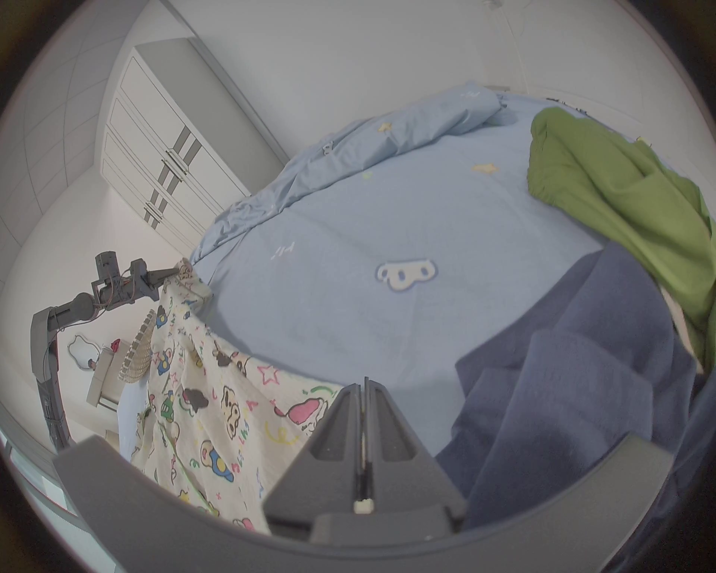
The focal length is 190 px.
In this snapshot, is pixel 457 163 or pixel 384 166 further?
pixel 384 166

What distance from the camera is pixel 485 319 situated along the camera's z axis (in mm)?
109

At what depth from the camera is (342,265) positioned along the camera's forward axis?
0.209 m

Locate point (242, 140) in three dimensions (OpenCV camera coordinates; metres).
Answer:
(-0.803, -1.022, 1.021)

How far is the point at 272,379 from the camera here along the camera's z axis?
0.481 ft

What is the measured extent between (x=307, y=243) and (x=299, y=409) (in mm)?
227

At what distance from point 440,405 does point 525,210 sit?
0.182 metres

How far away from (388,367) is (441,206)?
0.174 metres

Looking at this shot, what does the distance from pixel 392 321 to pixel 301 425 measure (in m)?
0.095

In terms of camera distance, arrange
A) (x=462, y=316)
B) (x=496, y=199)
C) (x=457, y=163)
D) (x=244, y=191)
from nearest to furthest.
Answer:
(x=462, y=316)
(x=496, y=199)
(x=457, y=163)
(x=244, y=191)

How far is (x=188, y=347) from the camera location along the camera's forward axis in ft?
0.714

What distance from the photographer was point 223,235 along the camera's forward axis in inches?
26.85

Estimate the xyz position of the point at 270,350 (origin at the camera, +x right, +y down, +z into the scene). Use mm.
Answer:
(-87, 63, 179)

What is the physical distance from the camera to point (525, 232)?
0.125 meters

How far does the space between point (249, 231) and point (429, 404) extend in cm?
64.6

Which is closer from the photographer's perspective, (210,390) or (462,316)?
(462,316)

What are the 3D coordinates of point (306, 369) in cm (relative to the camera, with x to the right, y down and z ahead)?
(-4.1, 6.6, 14.5)

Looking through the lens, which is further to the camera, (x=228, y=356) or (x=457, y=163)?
(x=457, y=163)

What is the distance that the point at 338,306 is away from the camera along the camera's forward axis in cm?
17.5

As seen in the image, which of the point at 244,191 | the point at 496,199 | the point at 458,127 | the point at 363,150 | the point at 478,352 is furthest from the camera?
the point at 244,191

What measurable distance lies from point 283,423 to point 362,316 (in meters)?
0.100

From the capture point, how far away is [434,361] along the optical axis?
0.354 feet

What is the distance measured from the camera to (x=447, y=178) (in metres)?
0.222
